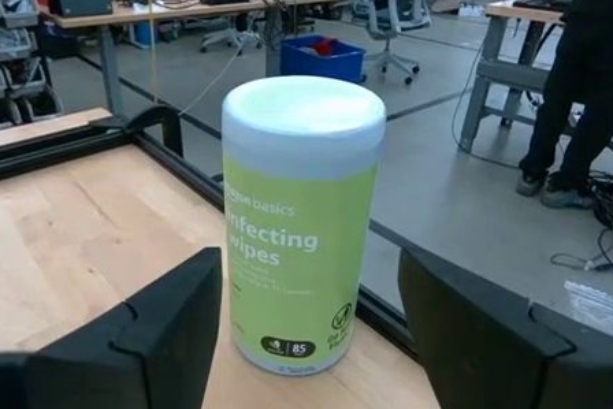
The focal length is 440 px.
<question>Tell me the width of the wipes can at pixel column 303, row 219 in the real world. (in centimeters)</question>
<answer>9.4 cm.</answer>
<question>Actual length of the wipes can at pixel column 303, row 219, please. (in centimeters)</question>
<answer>22.7 cm.</answer>
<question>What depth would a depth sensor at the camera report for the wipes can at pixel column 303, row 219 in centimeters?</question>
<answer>26.9 cm.</answer>
